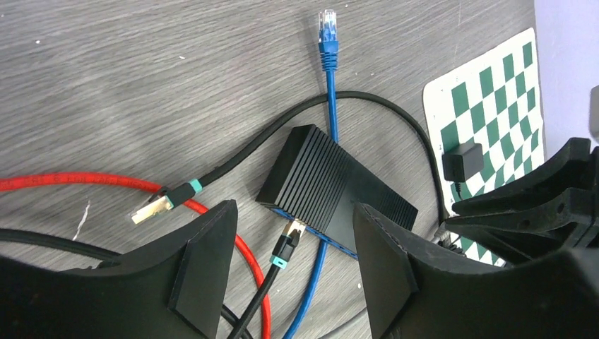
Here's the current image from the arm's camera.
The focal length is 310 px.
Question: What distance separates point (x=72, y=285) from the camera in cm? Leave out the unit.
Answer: 4.5

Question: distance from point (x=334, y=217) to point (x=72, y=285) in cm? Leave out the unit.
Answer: 19.8

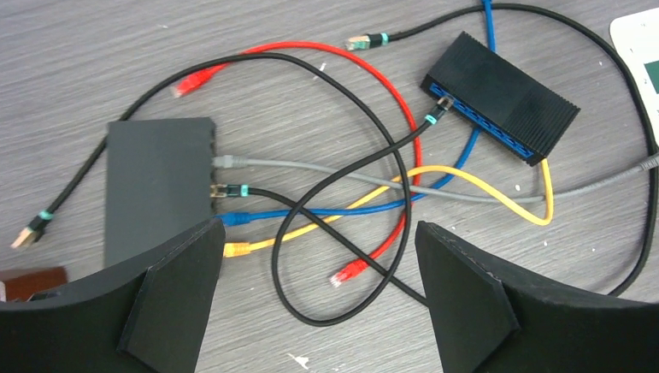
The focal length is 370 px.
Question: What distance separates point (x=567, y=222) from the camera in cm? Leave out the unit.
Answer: 38.0

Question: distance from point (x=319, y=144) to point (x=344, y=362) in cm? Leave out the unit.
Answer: 21.6

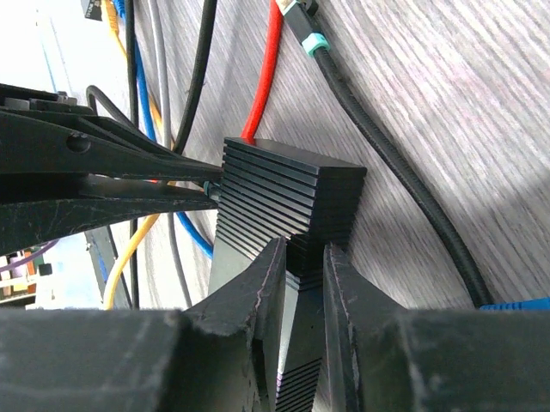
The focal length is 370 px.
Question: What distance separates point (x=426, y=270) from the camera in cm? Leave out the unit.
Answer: 13.3

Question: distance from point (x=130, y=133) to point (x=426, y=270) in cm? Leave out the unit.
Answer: 17.5

